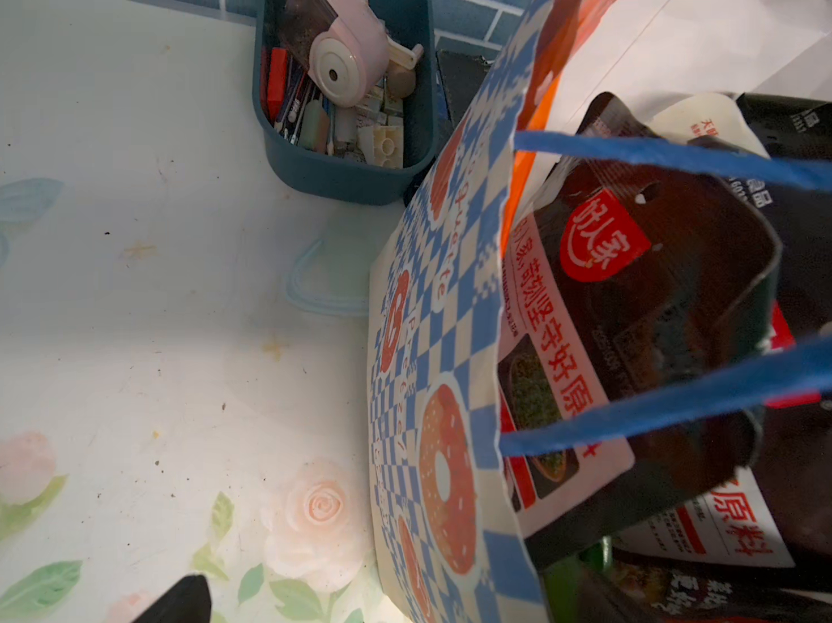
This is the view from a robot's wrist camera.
The lateral and vertical move bringing the gripper in line with the dark teal bin located at (355, 182) is three centimetres left and seven centimetres up.
In this image, the depth of the dark teal bin located at (355, 182) is roughly thirty-six centimetres.
